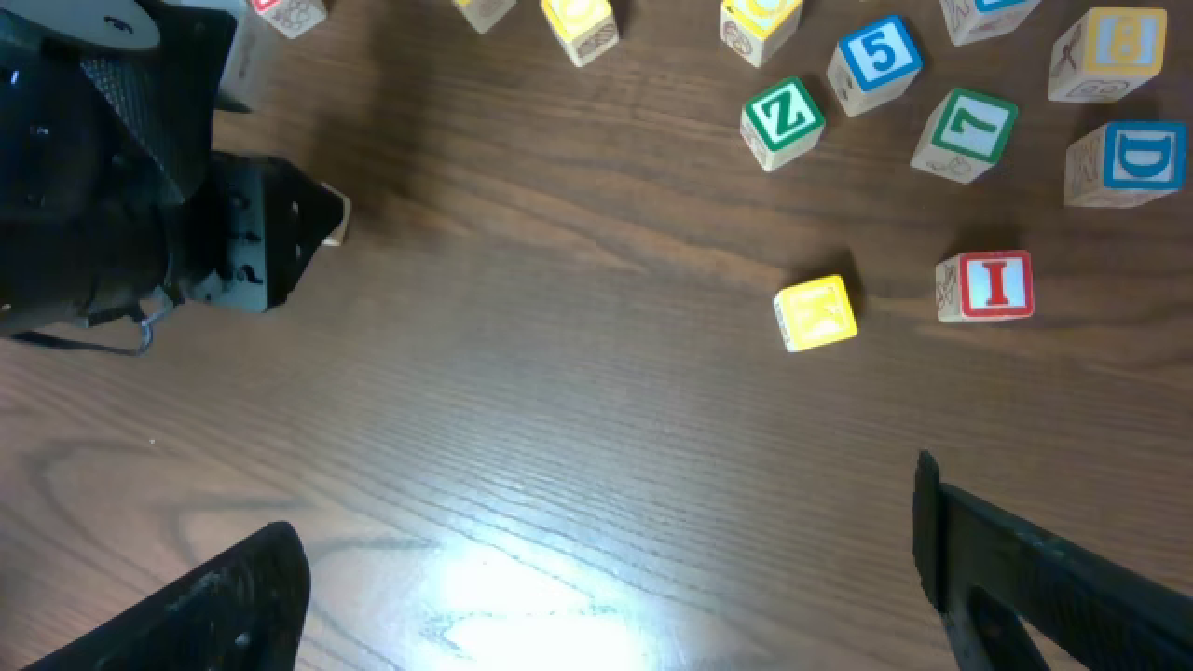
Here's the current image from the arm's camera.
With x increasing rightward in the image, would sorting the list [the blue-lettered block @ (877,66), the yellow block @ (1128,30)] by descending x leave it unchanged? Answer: No
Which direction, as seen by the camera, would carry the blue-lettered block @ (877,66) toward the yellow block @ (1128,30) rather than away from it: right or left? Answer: Right
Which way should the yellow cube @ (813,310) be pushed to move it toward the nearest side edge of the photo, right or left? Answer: Right
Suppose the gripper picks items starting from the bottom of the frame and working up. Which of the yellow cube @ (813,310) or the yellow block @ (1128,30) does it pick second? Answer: The yellow block
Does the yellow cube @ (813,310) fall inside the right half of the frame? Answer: Yes
